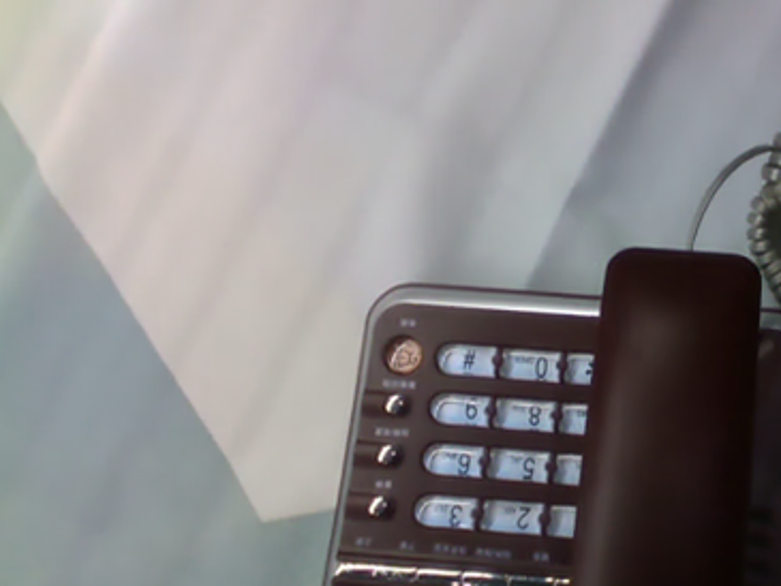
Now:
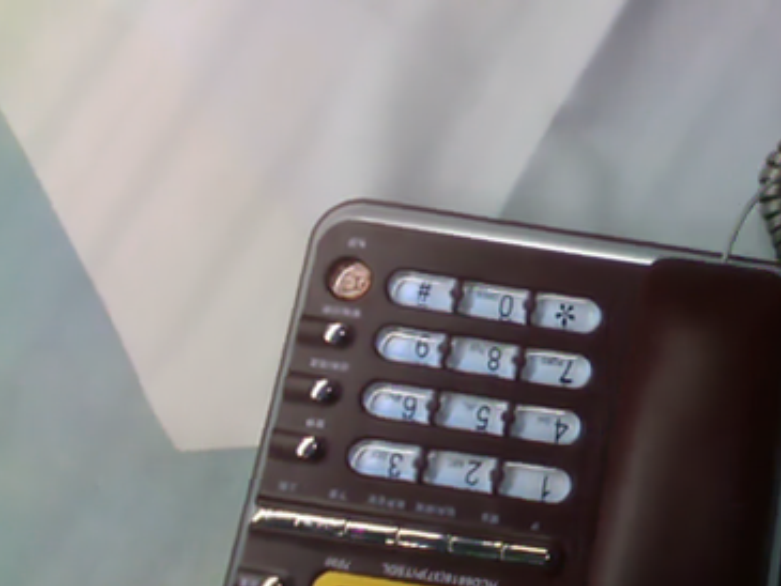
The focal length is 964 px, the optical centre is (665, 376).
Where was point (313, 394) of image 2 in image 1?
[380, 458]
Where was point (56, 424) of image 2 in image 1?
[154, 505]
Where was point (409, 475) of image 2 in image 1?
[468, 524]
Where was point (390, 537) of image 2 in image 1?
[455, 580]
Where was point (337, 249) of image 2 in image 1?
[390, 329]
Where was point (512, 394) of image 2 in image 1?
[552, 445]
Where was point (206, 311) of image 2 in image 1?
[278, 393]
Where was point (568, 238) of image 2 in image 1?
[589, 302]
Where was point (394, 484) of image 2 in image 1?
[456, 533]
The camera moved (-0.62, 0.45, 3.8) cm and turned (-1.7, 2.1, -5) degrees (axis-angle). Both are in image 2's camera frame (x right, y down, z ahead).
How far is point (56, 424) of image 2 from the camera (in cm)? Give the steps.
Match in image 1: (154, 505)
Lens distortion: small
Corrected for the turn = (154, 505) rotated by (1.7, -2.1, 5) degrees = (101, 431)
Disparity in x = 101 - 56 = 45 px
Pixels from centre = 101 - 665 = -564 px
Depth = (focal length · move right - pixels from centre · move ahead) / disparity = (964 · (-0.62) - (-564) · 3.8) / 45 = (-597.68 - (-2143.2)) / 45 = 1545.52 / 45 = 34.3 cm
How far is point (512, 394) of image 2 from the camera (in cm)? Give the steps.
Match in image 1: (552, 445)
Lens distortion: small
Corrected for the turn = (552, 445) rotated by (1.7, -2.1, 5) degrees = (512, 405)
Disparity in y = 405 - 394 = 11 px
Pixels from centre = 405 - 376 = 29 px
Depth = (focal length · move down - pixels from centre · move ahead) / disparity = (964 · 0.45 - 29 · 3.8) / 11 = (433.8 - 110.2) / 11 = 323.6 / 11 = 29.4 cm
